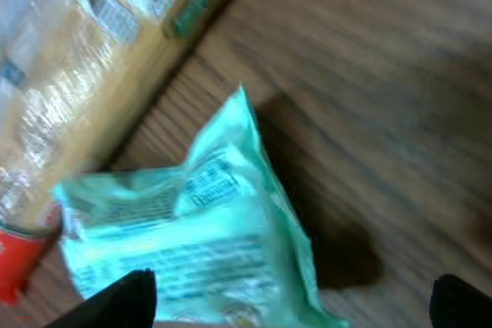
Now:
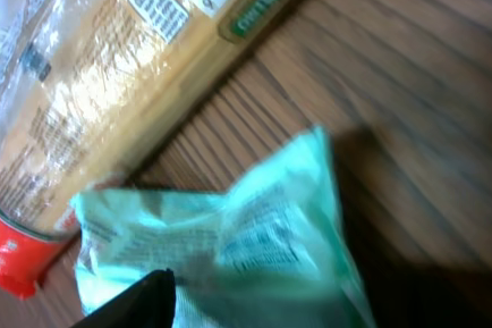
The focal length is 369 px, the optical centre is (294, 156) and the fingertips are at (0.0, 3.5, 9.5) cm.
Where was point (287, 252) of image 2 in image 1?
[228, 178]
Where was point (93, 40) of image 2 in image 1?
[61, 47]
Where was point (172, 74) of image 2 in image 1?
[129, 70]
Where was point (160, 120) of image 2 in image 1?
[123, 111]
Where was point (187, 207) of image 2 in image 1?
[153, 177]
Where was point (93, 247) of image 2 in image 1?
[78, 219]
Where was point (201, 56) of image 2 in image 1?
[151, 54]
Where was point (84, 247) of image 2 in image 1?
[70, 223]
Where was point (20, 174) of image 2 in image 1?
[1, 174]
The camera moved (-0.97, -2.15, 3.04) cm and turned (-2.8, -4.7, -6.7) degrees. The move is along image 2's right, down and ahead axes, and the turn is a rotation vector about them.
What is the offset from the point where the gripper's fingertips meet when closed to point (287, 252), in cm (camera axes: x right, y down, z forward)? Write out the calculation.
Match in image 1: (228, 178)
Lens distortion: small
Without the rotation = (228, 178) rotated by (2.8, 4.7, 6.7) degrees = (258, 154)
Shift in y = 154 - 252 = -98 px
Pixels from centre = 154 - 156 = -2 px
Depth = (focal length * move down - pixels from centre * move ahead) / shift = (369 * (-2.15) - (-2) * 3.04) / (-98) = (-793.35 - (-6.08)) / (-98) = -787.27 / (-98) = 8.0 cm
Right of the camera = (x - centre x) * depth / focal length = (287 - 294) * 8.0 / 369 = -0.2 cm
Down from the camera = (y - centre y) * depth / focal length = (252 - 156) * 8.0 / 369 = 2.1 cm
Offset = (right, down, depth) - fingertips = (-0.2, 2.1, 8.0) - (0.0, 3.5, 9.5) = (-0.2, -1.4, -1.5) cm
Between the fingers? no
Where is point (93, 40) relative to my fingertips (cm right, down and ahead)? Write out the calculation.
Match in image 1: (61, 47)
Lens distortion: small
Without the rotation = (61, 47) rotated by (2.8, 4.7, 6.7) degrees = (112, 8)
Shift in y = 8 - 40 = -32 px
Pixels from centre = 8 - 156 = -148 px
Depth = (focal length * move down - pixels from centre * move ahead) / shift = (369 * (-2.15) - (-148) * 3.04) / (-32) = (-793.35 - (-449.92)) / (-32) = -343.43 / (-32) = 10.7 cm
Right of the camera = (x - centre x) * depth / focal length = (93 - 294) * 10.7 / 369 = -5.8 cm
Down from the camera = (y - centre y) * depth / focal length = (40 - 156) * 10.7 / 369 = -3.4 cm
Offset = (right, down, depth) - fingertips = (-5.8, -3.4, 10.7) - (0.0, 3.5, 9.5) = (-5.8, -6.9, 1.2) cm
Between the fingers? no
